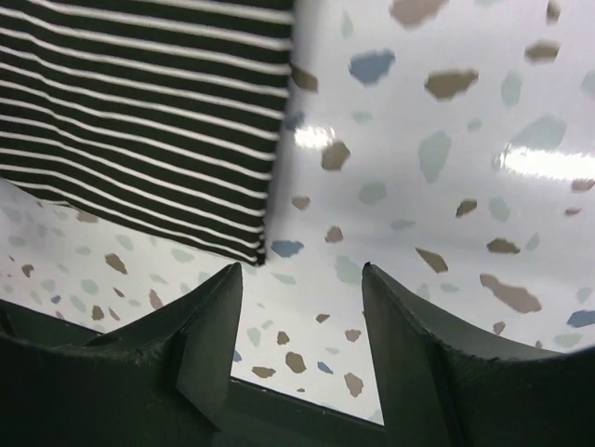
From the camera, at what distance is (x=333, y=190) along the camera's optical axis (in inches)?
7.13

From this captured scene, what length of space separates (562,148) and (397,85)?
6.9 cm

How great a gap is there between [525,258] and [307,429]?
0.650ft

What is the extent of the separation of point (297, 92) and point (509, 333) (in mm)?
158

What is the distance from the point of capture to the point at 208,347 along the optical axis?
0.322 feet

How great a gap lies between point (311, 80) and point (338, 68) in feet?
0.04

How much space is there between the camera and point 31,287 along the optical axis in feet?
1.05

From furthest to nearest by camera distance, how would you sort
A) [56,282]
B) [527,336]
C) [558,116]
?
[56,282] > [527,336] > [558,116]

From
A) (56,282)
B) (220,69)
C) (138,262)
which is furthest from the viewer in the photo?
(56,282)

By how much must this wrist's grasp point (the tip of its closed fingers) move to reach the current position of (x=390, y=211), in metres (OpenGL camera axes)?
(0.043, 0.026, -0.027)

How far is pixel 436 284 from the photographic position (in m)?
0.18

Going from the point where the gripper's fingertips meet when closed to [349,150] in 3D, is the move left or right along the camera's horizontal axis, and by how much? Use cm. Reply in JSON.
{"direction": "right", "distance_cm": 2.2}

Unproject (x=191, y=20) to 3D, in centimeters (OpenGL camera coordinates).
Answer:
(-4.8, 8.9, -15.4)

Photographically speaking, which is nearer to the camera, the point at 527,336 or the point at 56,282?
the point at 527,336

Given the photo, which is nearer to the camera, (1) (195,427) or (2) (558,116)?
(1) (195,427)

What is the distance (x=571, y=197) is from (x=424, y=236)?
0.199 feet

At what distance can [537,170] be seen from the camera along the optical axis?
147mm

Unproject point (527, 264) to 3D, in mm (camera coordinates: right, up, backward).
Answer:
(101, -16, -165)

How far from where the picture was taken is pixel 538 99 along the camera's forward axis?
0.446 ft

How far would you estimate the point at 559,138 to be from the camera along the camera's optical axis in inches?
5.48

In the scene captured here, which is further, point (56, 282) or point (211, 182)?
point (56, 282)

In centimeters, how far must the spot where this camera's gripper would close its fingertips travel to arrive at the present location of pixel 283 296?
7.8

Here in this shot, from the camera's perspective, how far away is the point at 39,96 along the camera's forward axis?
0.21 metres

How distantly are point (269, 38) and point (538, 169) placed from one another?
4.74 inches

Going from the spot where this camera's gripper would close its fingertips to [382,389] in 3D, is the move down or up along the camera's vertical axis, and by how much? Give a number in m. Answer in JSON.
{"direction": "down", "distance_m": 0.032}

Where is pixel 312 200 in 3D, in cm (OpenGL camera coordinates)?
(0.4, 1.5, -18.8)

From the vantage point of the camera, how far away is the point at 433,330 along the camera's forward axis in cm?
8.1
